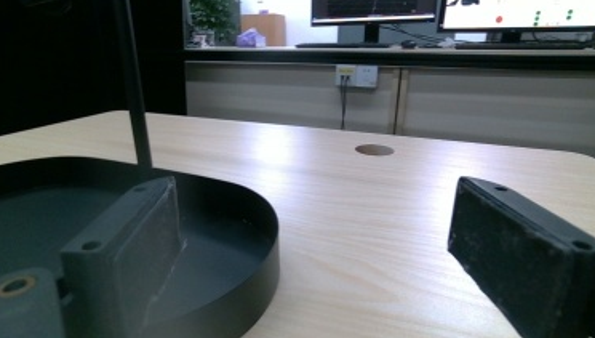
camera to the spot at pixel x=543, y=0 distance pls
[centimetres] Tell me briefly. Somewhere near 138 cm.
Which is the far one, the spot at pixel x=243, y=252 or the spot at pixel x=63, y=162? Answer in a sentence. The spot at pixel x=63, y=162 is more distant.
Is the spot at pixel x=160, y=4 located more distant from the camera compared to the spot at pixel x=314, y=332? yes
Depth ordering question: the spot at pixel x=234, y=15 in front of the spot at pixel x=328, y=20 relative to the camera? no
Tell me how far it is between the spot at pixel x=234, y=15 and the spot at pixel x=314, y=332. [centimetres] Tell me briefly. Around 224 cm, point to point.
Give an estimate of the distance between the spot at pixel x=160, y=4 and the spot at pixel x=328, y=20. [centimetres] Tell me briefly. Somewhere around 81 cm.
